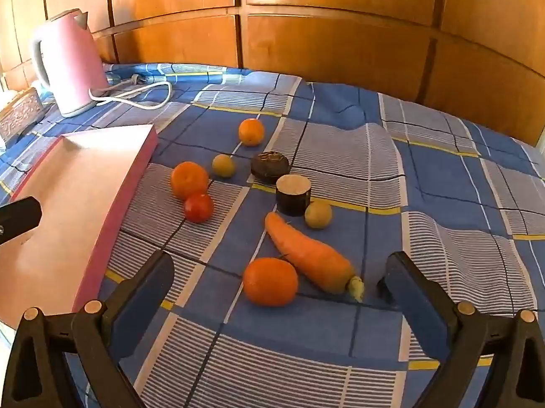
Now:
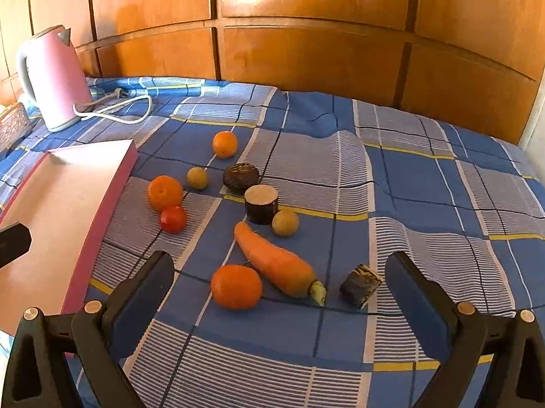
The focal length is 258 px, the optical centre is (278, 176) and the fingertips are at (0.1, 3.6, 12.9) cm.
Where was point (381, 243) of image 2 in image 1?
[414, 238]
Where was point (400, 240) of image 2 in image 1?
[432, 236]
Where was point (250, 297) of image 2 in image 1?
[284, 293]
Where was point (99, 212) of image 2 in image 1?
[117, 200]
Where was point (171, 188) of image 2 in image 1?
[196, 176]
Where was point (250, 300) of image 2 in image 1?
[285, 296]
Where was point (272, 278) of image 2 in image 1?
[307, 273]
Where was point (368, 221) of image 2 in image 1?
[401, 215]
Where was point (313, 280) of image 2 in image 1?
[352, 275]
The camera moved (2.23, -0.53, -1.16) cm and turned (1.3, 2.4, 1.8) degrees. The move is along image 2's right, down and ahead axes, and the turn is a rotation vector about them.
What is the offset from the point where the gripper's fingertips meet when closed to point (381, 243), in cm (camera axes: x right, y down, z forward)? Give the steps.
Match in image 1: (414, 238)
Lens distortion: too large to triangulate
Estimated depth ≈ 23.5 cm
Right of the camera ≈ 10.2 cm
Down from the camera ≈ 6.6 cm
From the fingertips = (right, down, depth) - fingertips = (10.2, 6.6, 23.5) - (0.1, 3.6, 12.9) = (10.1, 3.0, 10.6) cm
Would the fingertips close on that exact spot? no
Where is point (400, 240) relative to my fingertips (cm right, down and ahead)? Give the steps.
Match in image 1: (432, 236)
Lens distortion: too large to triangulate
Estimated depth ≈ 22.9 cm
Right of the camera ≈ 12.0 cm
Down from the camera ≈ 6.4 cm
From the fingertips = (right, down, depth) - fingertips = (12.0, 6.4, 22.9) - (0.1, 3.6, 12.9) = (11.9, 2.8, 10.0) cm
Would the fingertips close on that exact spot? no
